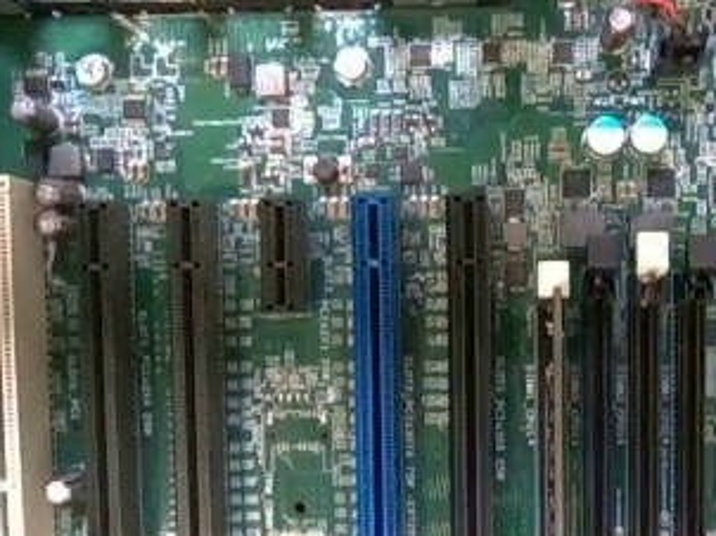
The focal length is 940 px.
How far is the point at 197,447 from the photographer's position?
212mm

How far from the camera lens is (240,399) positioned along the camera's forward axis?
0.713 ft

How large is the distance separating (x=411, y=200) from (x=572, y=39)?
5.0 centimetres

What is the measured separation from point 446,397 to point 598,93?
7.5 centimetres

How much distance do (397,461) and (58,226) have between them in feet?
0.29

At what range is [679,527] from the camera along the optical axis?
0.643 ft

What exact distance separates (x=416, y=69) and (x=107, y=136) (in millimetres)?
71

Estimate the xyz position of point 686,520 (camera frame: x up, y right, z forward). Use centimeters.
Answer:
(-5.6, 7.3, 19.6)

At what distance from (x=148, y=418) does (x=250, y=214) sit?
0.171 ft

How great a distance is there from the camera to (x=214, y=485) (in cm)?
21.1

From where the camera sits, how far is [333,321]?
215 millimetres

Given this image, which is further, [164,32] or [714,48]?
[164,32]

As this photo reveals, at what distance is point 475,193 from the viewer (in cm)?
20.7

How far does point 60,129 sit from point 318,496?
4.01 inches

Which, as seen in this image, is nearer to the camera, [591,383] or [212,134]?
[591,383]

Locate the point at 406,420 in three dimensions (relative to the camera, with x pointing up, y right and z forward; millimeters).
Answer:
(-35, 11, 210)

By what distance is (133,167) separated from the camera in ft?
0.73

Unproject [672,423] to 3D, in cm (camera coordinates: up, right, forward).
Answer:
(-3.4, 6.9, 19.8)

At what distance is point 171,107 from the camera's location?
0.733 feet

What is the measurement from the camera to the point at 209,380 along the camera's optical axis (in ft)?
0.70
